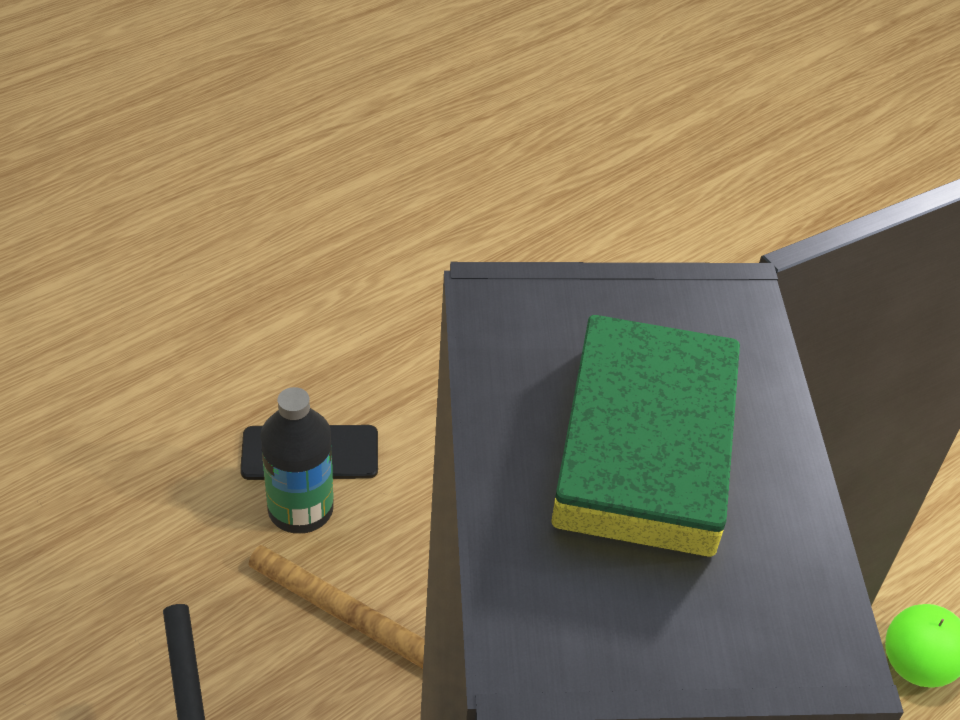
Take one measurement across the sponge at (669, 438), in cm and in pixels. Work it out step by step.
Actual size: about 7.2 cm
Edges: (569, 420), (731, 449)
Size in pixels = sqrt((731 - 569)^2 + (449 - 420)^2) = 165 px
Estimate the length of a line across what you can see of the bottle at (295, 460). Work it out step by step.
Actual size: about 6.6 cm
Edges: (263, 463), (331, 457)
Size in pixels = sqrt((331 - 263)^2 + (463 - 457)^2) = 68 px
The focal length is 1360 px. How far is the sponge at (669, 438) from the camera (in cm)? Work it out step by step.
Distance = focal length * actual size / size in pixels = 1360 * 7.2 / 165 = 59.3 cm
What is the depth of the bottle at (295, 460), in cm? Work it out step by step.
Distance = focal length * actual size / size in pixels = 1360 * 6.6 / 68 = 132.0 cm
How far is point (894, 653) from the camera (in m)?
1.29
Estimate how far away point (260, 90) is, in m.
1.89
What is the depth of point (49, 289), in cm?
160.7
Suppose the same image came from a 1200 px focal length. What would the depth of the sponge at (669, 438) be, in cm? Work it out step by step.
Distance = focal length * actual size / size in pixels = 1200 * 7.2 / 165 = 52.4 cm
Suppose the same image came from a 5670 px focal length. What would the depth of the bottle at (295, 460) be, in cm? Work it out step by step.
Distance = focal length * actual size / size in pixels = 5670 * 6.6 / 68 = 550.3 cm
